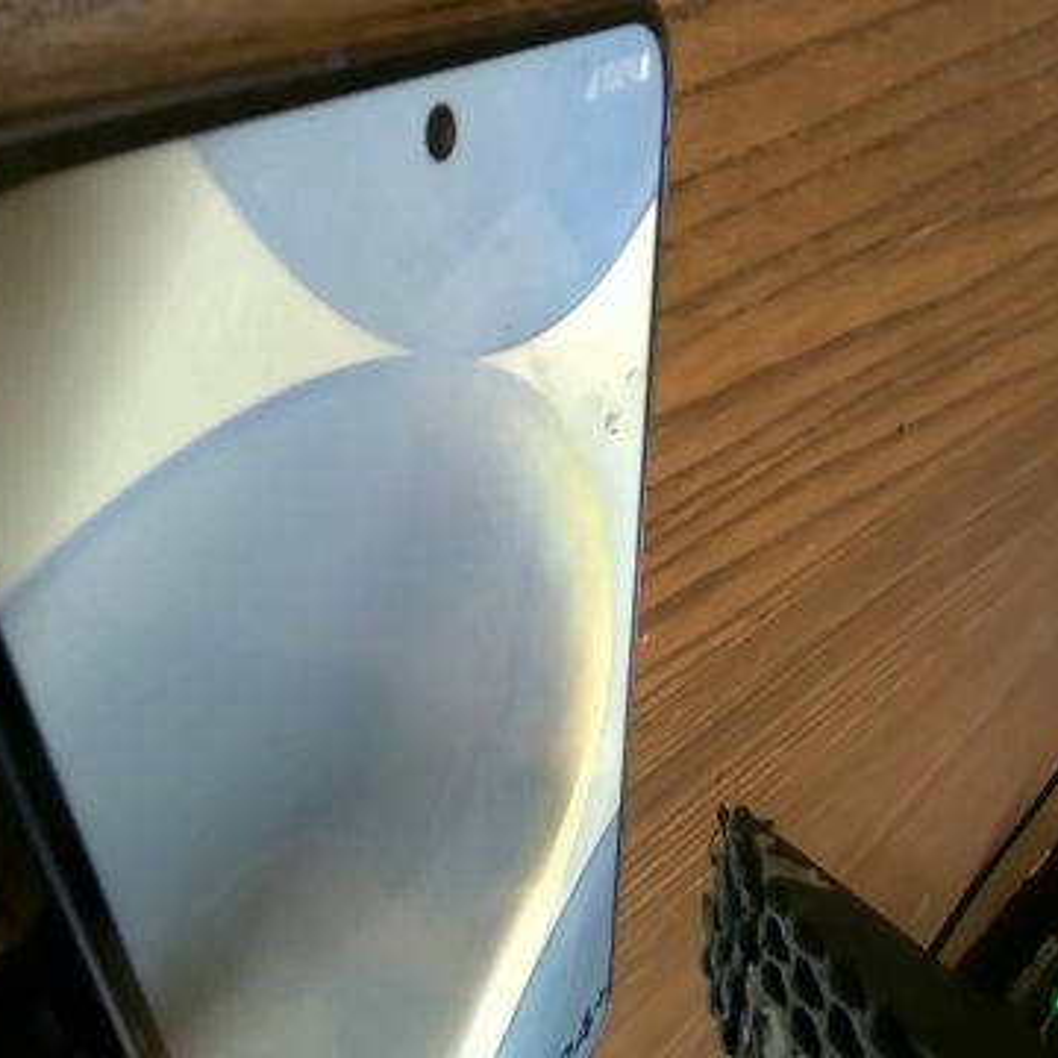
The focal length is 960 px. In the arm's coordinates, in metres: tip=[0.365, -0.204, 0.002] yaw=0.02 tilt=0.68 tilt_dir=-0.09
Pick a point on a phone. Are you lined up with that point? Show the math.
Phone: at (242, 321)
Spot straight below the gripper: (411, 812)
Offset right in the picture ≈ -0.013 m
Offset up in the picture ≈ 0.056 m
Picture right, in the arm's axes = (cos(yaw), sin(yaw)) = (cos(0.02), sin(0.02)) = (1.000, 0.020)
Picture up, in the arm's axes = (-sin(yaw), cos(yaw)) = (-0.020, 1.000)
Move = offset right × picture right + offset up × picture up = -0.013 × (1.000, 0.020) + 0.056 × (-0.020, 1.000) = (-0.014, 0.056) m
Goal = tip + move = (0.365, -0.204) + (-0.014, 0.056) = (0.351, -0.148) m
Length of the move = √((-0.014)² + 0.056²) = 0.058 m
Lined up (within 0.02 m)? 0.058 ≥ 0.02, so no
